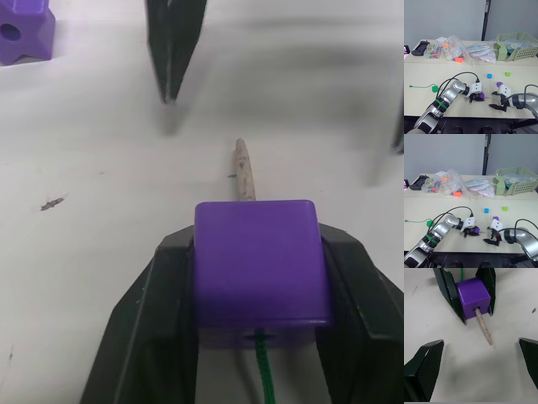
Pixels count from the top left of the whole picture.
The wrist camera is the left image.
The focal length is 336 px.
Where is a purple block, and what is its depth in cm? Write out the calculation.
Pixel: (259, 262)
Opposite edges: (195, 265), (323, 263)
Size in pixels = √((323 - 195)² + (265 - 263)²) = 128 px
True size ≈ 2.7 cm
Distance = focal length × true size / size in pixels = 336 × 2.7 / 128 = 7.1 cm
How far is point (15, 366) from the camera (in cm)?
8.3
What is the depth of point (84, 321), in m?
0.089
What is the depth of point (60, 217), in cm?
10.6
